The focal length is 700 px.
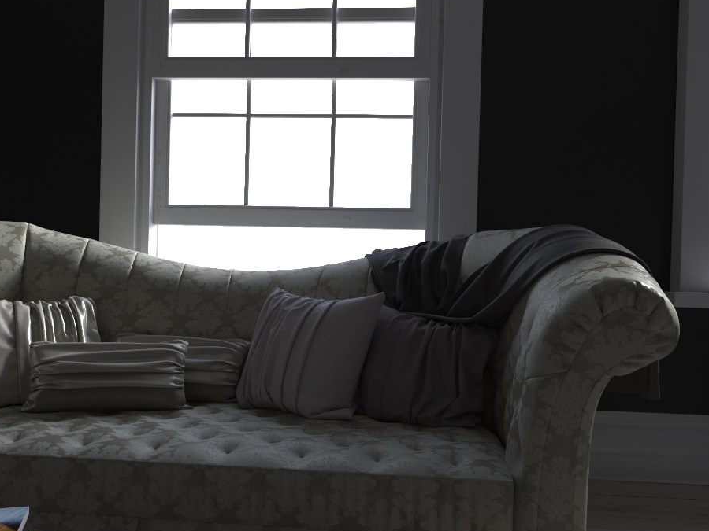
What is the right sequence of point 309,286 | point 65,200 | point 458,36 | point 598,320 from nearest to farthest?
1. point 598,320
2. point 309,286
3. point 458,36
4. point 65,200

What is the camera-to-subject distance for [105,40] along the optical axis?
11.5 ft

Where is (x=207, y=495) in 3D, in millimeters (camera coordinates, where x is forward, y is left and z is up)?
(1827, 387, -609)

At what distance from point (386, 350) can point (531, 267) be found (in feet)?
1.89

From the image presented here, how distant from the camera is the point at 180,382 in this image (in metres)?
2.47

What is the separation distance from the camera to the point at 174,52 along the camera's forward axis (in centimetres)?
352

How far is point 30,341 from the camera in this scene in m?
2.51

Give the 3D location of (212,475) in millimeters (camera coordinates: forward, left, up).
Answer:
(1839, 377, -558)

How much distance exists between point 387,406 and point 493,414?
384mm

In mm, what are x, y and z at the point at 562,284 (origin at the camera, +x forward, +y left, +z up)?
(1916, -573, -52)

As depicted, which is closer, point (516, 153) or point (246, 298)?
point (246, 298)

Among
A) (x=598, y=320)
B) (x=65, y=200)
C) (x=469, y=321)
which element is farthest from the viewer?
(x=65, y=200)

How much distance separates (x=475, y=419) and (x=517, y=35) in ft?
6.65

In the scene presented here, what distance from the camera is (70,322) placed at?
2.67 meters

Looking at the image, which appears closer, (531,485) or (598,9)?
(531,485)

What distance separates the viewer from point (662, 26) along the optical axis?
3355 mm

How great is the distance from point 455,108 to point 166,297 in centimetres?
158

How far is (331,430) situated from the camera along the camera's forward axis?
2170mm

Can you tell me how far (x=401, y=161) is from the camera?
11.3 feet

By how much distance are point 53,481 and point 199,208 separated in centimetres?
184

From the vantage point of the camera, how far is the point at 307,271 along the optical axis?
9.65 ft

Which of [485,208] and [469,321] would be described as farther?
[485,208]

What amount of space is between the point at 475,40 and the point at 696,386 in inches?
76.9
